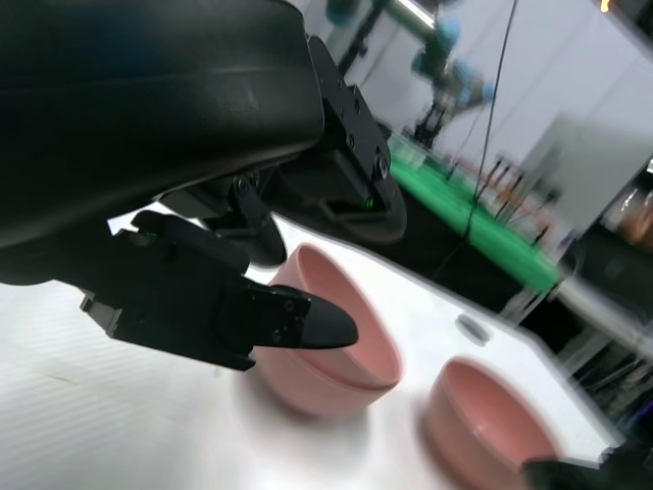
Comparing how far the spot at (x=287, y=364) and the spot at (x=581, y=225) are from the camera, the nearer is the spot at (x=287, y=364).
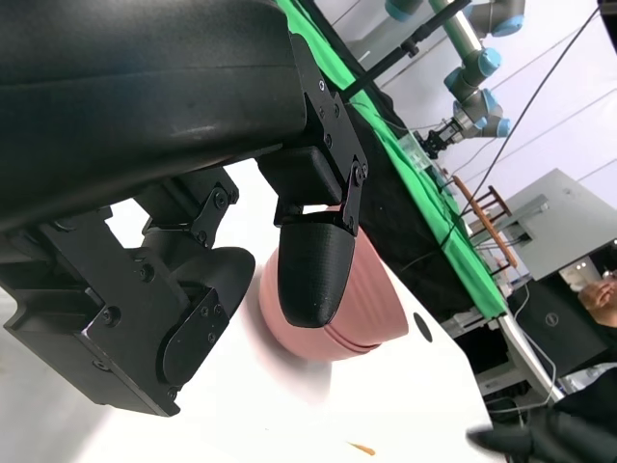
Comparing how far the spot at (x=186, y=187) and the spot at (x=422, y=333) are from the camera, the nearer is the spot at (x=186, y=187).
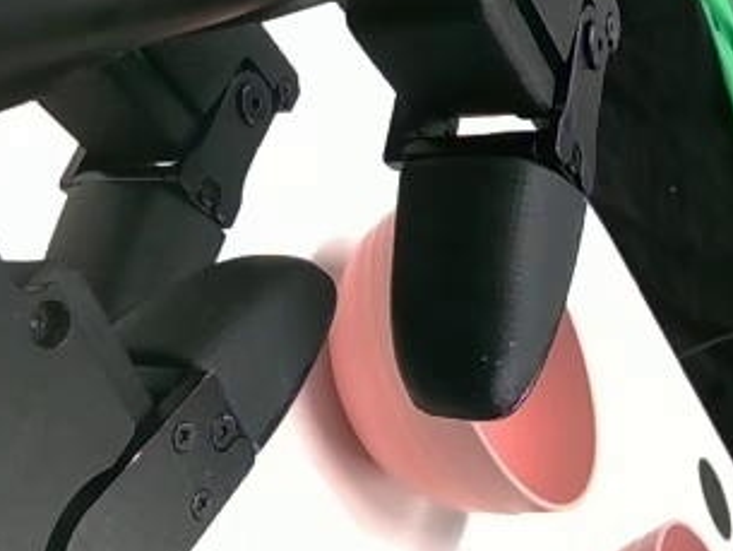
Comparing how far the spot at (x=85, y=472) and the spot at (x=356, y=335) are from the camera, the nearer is the spot at (x=85, y=472).
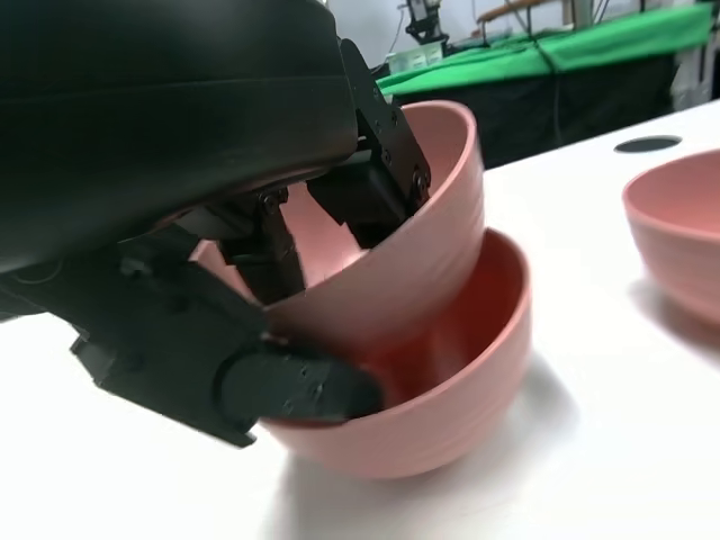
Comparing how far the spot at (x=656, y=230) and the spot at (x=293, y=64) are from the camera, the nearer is the spot at (x=293, y=64).
